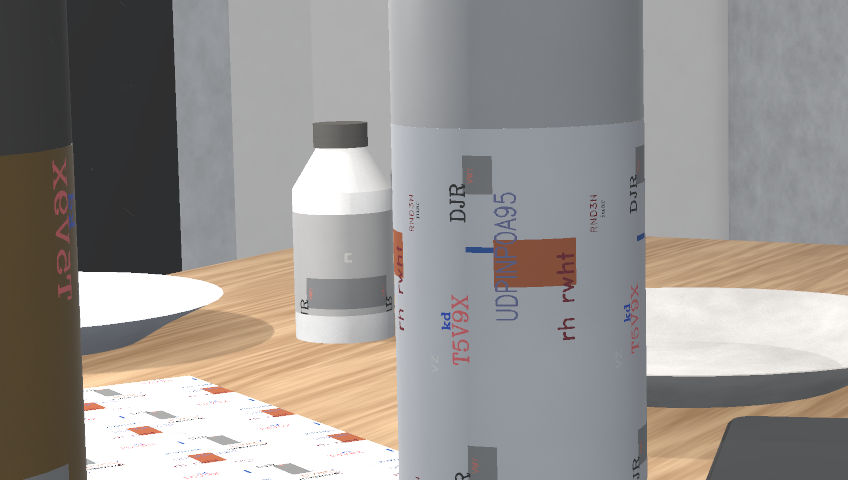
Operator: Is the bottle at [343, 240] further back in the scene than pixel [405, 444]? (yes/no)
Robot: Yes
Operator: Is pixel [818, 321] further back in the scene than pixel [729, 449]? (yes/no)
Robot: Yes
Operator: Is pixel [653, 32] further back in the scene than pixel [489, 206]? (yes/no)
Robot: Yes
